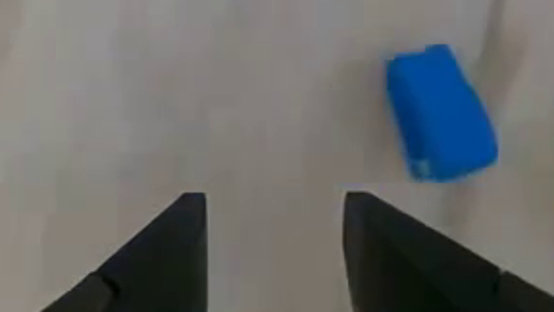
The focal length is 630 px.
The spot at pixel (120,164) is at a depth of 18.4 cm.
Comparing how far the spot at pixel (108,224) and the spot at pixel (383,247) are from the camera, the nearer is the spot at pixel (383,247).
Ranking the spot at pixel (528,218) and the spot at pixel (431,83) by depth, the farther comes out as the spot at pixel (528,218).
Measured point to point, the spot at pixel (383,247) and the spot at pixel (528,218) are 13.7 cm apart.
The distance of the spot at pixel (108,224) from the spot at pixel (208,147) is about 3.8 cm.
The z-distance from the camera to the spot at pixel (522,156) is 20.7 cm.
